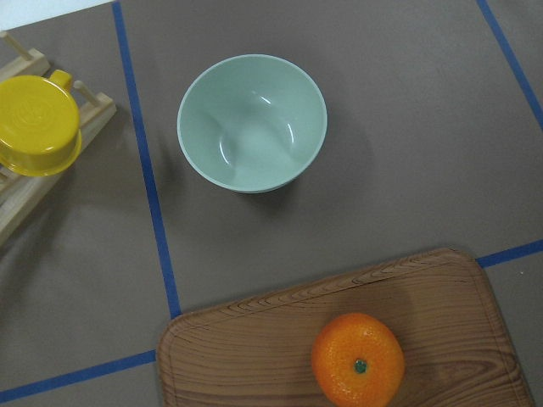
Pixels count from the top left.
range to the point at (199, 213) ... 39.4 centimeters.
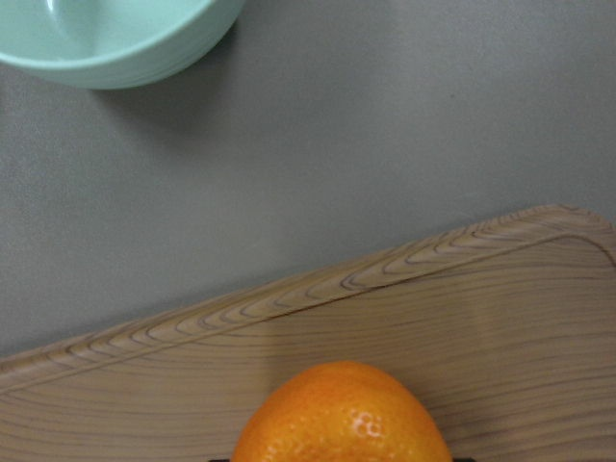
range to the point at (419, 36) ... 20.8 centimeters.
